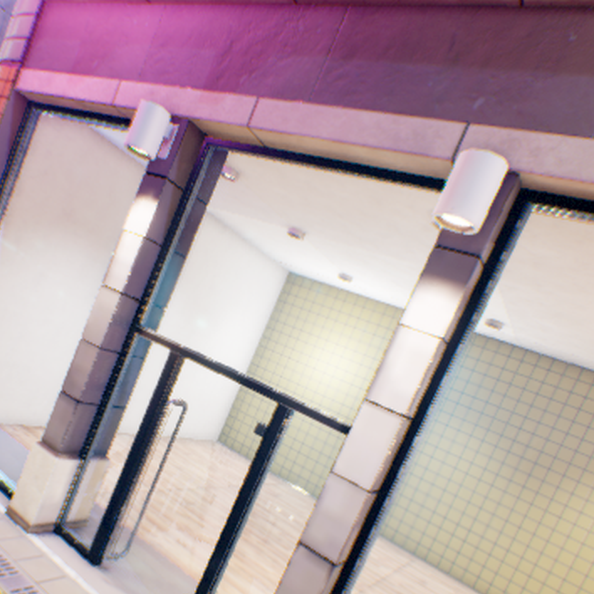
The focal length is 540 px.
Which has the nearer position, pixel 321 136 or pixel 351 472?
pixel 351 472

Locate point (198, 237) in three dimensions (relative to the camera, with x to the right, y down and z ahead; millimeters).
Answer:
(-1848, -1024, 10043)

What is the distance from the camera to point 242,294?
464 inches

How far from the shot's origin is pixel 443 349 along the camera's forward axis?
12.7ft

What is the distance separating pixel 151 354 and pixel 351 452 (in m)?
6.83

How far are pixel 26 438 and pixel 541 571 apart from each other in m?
8.89

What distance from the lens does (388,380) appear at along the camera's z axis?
3.77 m

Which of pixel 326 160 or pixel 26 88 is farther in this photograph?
pixel 26 88

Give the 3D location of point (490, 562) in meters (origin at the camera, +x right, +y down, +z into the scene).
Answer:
(3.49, 4.86, 9.61)

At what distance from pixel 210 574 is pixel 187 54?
472 centimetres

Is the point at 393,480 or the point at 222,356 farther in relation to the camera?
the point at 222,356

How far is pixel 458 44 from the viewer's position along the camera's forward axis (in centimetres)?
425

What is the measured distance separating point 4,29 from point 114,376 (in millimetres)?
8974

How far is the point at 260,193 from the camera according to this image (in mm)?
7293

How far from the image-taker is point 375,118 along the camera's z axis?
4.36 m

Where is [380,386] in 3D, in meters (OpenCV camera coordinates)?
(0.56, 0.65, 3.78)

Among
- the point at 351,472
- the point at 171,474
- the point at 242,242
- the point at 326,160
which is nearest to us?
the point at 351,472

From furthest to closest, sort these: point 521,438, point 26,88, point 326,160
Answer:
point 521,438 → point 26,88 → point 326,160

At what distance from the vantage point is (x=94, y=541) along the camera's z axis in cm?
470

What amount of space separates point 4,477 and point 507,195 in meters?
5.57

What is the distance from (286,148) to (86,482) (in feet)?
12.5

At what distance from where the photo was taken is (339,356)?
39.0 ft

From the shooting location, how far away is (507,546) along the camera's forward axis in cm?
960
